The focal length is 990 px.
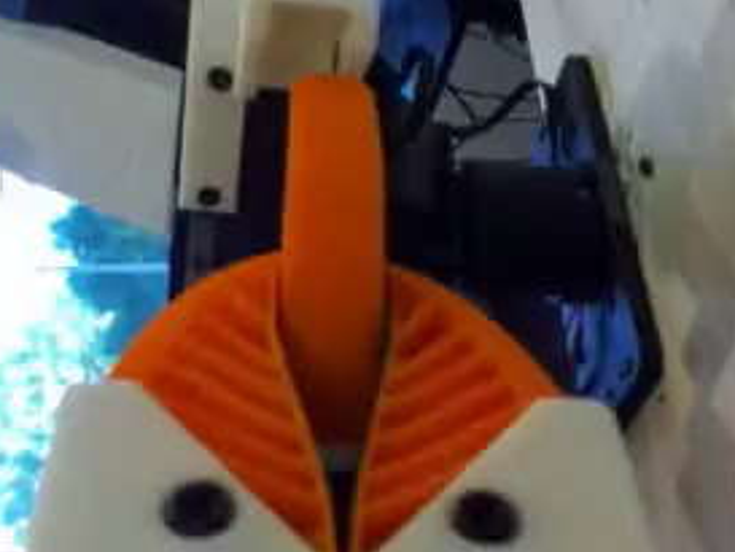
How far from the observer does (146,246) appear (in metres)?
3.191

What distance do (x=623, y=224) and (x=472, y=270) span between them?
0.230 feet

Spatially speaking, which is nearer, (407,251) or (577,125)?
(407,251)

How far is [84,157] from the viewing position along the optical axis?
0.343 metres

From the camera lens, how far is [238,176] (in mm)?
306

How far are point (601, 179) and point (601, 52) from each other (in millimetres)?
79

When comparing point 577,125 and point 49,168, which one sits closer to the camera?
point 49,168

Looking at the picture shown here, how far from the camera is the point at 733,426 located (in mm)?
343

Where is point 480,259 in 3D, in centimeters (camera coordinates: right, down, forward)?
(5.1, -0.8, 45.0)

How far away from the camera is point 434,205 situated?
43.2 cm

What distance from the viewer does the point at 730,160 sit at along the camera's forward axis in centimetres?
36.0

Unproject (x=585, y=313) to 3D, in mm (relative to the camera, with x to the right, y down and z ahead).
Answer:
(102, 18, 468)

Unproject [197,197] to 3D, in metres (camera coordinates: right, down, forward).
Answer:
(-0.054, -0.025, 0.311)

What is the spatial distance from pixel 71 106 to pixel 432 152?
0.530ft

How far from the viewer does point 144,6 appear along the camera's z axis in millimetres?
372

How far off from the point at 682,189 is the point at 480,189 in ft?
0.309

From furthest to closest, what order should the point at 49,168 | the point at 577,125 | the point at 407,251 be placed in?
1. the point at 577,125
2. the point at 407,251
3. the point at 49,168

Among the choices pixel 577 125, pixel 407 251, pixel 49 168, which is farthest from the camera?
pixel 577 125

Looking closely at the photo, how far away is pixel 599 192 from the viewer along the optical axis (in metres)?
0.461

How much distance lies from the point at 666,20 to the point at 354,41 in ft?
0.732

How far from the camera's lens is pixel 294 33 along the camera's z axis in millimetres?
260

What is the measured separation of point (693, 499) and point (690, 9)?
195 mm
